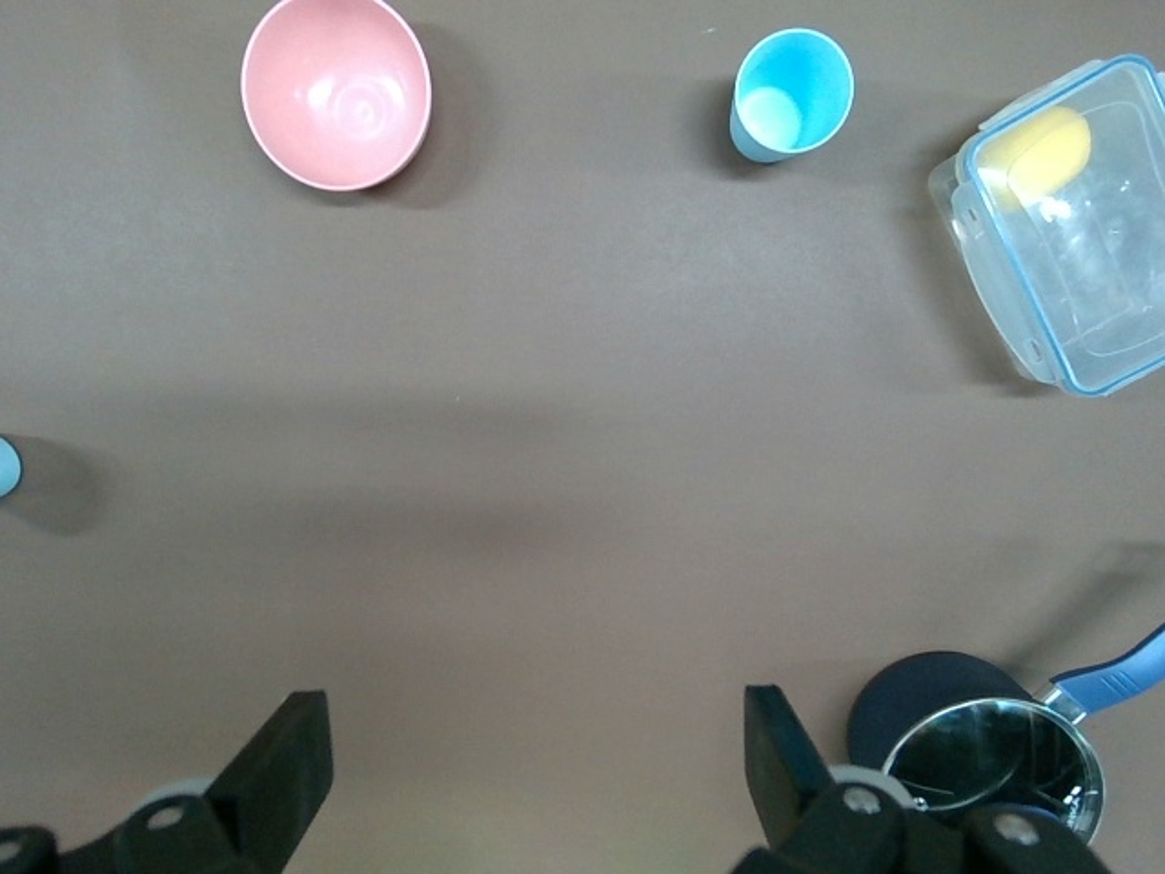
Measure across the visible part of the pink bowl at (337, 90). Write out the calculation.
Actual span ~ 13.1 cm
Opposite edges: (243, 95), (430, 95)
Span in the image = 430 - 243 = 187 px
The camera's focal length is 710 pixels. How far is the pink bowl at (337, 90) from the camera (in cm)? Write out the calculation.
Depth = focal length * actual span / span in the image = 710 * 13.1 / 187 = 49.7 cm
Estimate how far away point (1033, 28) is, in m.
0.513
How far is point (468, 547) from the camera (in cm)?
59.5
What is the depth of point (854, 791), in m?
0.104
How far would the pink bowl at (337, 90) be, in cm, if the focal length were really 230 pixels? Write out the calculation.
Depth = focal length * actual span / span in the image = 230 * 13.1 / 187 = 16.1 cm
